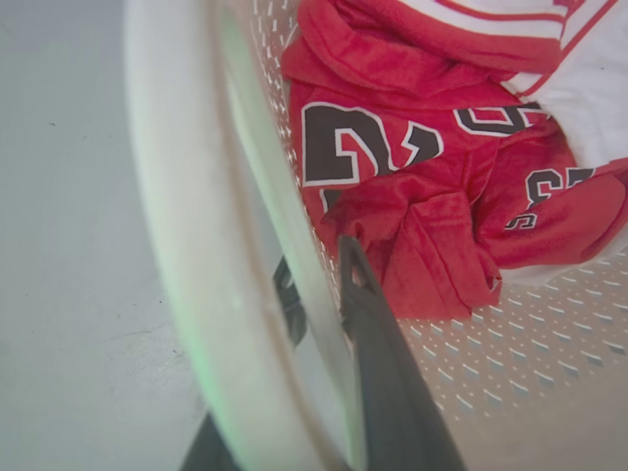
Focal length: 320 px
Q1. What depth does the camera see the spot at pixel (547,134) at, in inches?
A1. About 7.3 in

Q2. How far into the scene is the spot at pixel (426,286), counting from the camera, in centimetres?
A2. About 21.0 cm

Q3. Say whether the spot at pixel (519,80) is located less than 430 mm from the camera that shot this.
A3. Yes

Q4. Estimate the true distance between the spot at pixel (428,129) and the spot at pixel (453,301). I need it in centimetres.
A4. About 11.3 cm

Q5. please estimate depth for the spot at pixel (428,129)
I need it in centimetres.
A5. About 20.0 cm

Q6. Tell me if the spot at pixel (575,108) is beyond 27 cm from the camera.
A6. No

